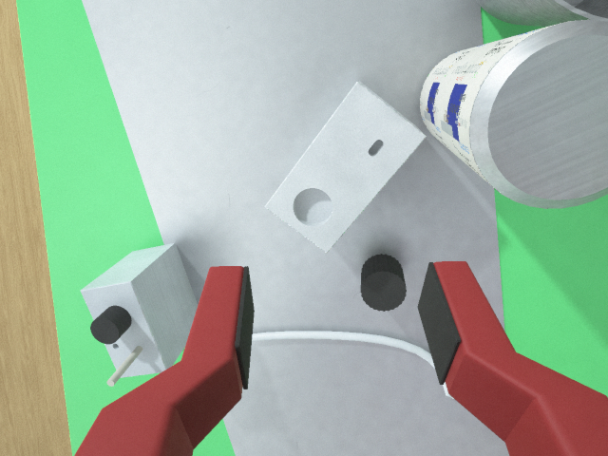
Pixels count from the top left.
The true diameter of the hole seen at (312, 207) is 2.1 centimetres.
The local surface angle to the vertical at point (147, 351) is 89 degrees.
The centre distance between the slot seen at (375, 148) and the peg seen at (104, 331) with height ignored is 18.1 centimetres.
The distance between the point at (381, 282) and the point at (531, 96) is 16.0 centimetres.
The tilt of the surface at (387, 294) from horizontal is 0 degrees.
